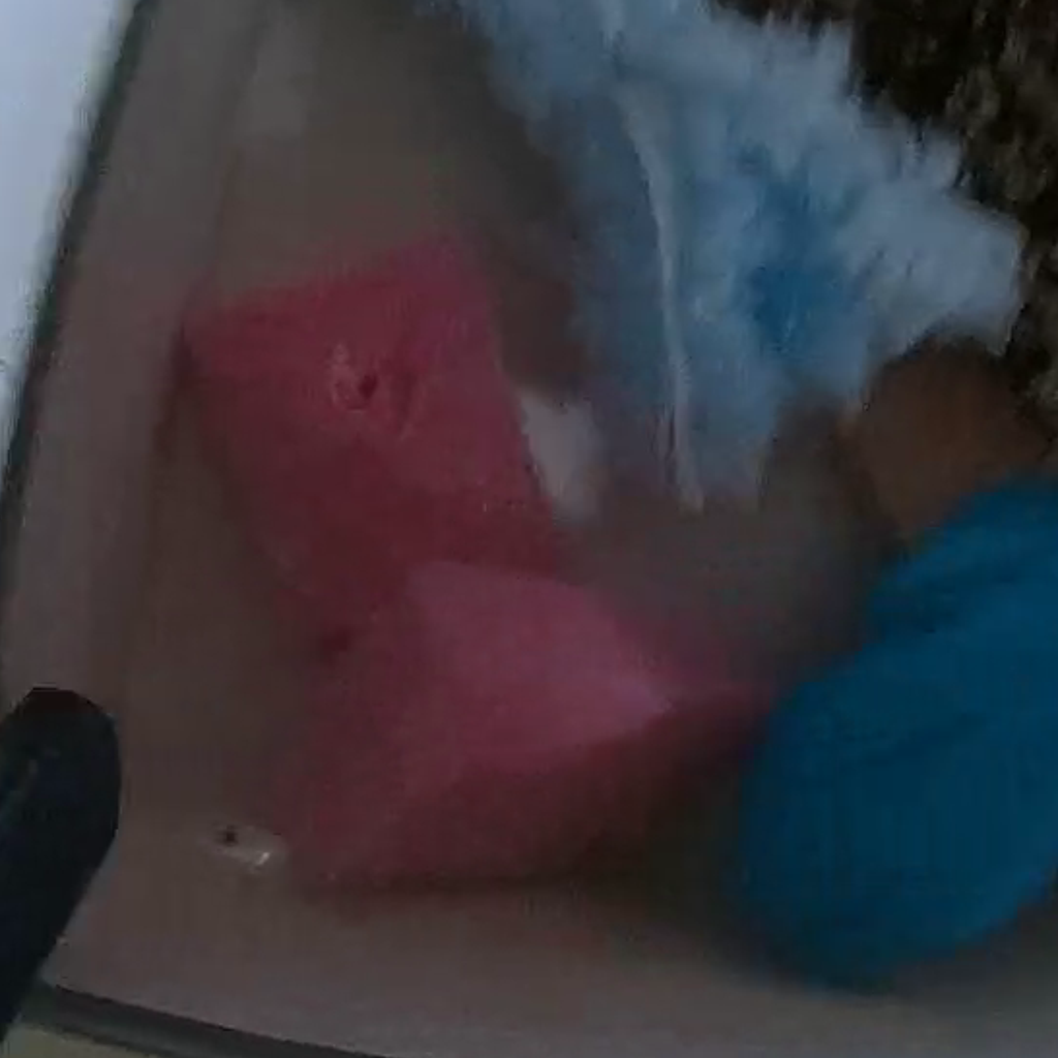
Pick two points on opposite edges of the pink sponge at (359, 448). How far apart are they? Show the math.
Actual size ≈ 4.5 cm
Edges: (235, 486), (514, 401)
Size in pixels = √((514 - 235)² + (486 - 401)²) = 292 px
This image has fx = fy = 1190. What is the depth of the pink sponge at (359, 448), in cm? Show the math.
Depth = focal length × actual size / size in pixels = 1190 × 4.5 / 292 = 18.3 cm
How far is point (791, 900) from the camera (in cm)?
15.4
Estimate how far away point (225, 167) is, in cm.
18.7
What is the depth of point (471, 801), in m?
0.144
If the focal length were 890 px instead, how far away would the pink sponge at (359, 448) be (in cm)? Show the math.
Depth = focal length × actual size / size in pixels = 890 × 4.5 / 292 = 13.7 cm
